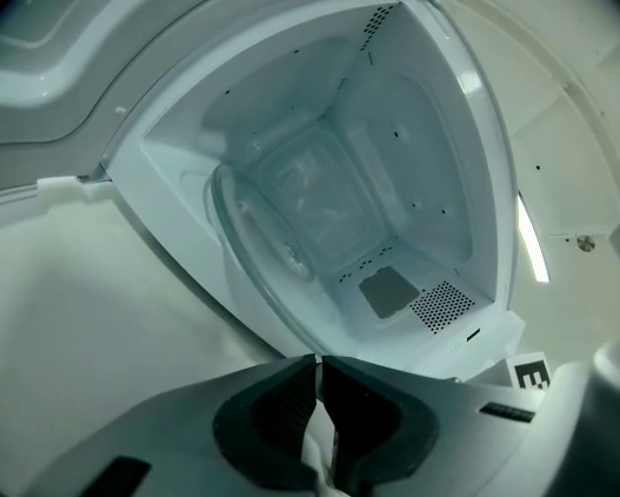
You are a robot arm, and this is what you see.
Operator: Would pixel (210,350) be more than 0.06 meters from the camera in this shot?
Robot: Yes
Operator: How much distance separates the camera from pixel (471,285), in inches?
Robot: Roughly 6.6 inches.
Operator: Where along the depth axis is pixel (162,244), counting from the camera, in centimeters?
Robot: Estimated at 8.1 centimeters.
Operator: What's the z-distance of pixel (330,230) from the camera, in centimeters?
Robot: I'd say 35.7 centimeters.
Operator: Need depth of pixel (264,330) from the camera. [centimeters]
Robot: About 10.4 centimeters.
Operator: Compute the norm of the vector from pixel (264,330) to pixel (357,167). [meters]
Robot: ~0.318 meters
